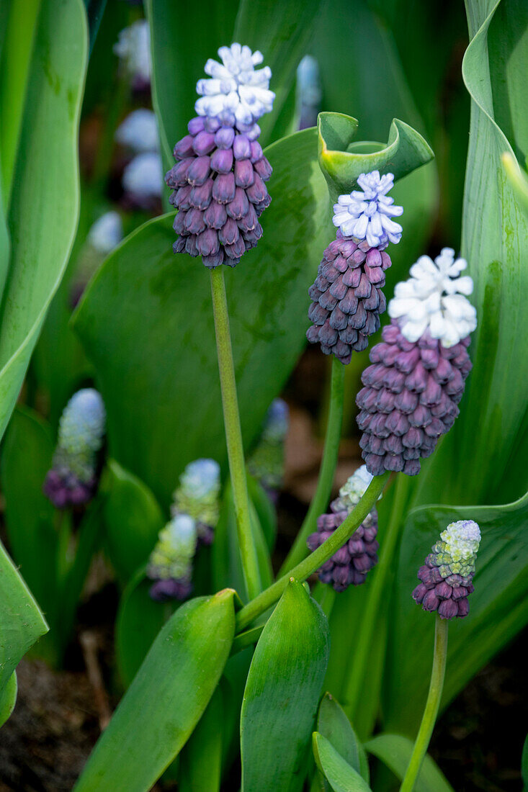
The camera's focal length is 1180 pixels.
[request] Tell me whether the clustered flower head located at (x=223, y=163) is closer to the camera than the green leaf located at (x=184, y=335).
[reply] yep
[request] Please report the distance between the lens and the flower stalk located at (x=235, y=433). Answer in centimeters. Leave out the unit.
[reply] 24.4
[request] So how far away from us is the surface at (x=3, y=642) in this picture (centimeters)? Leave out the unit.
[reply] 23.6
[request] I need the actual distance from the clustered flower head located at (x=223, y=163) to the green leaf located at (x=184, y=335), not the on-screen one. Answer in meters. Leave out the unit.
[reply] 0.074
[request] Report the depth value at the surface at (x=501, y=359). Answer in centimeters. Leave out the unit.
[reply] 25.6
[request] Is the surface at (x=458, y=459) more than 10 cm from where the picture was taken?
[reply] yep
